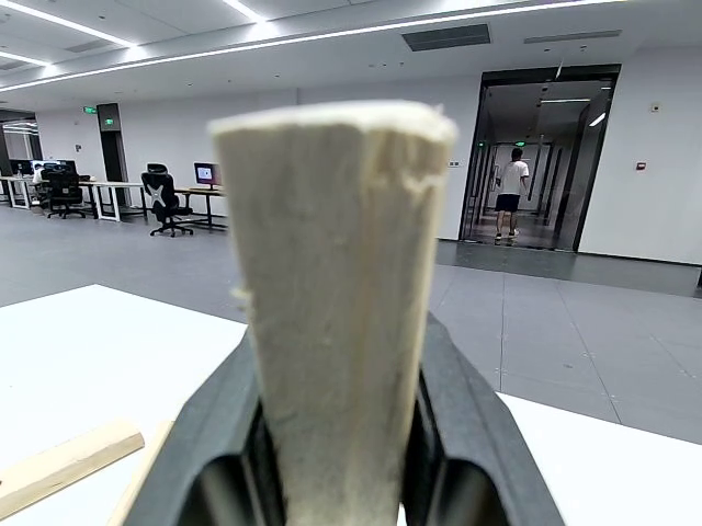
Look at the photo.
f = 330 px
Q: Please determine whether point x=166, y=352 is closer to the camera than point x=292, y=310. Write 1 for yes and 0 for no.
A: 0
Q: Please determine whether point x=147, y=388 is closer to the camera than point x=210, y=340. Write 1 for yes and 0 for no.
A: 1
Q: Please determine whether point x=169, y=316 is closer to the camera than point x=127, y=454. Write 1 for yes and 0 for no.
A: 0
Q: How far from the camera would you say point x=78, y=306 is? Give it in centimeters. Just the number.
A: 60.3
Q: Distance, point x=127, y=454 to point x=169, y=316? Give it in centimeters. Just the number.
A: 32.8
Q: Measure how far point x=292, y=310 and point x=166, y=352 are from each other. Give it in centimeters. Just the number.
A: 49.5
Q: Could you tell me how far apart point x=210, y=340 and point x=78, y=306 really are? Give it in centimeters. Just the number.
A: 29.9
